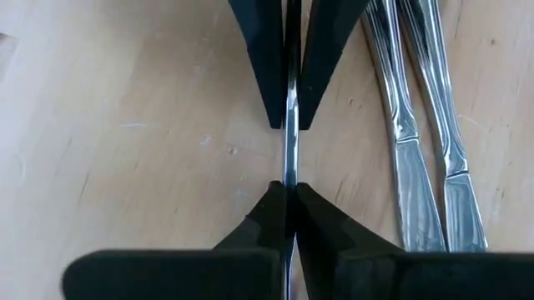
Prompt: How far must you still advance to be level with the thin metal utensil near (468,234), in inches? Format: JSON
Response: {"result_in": 0.3}

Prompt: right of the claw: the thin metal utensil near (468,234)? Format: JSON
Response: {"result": true}

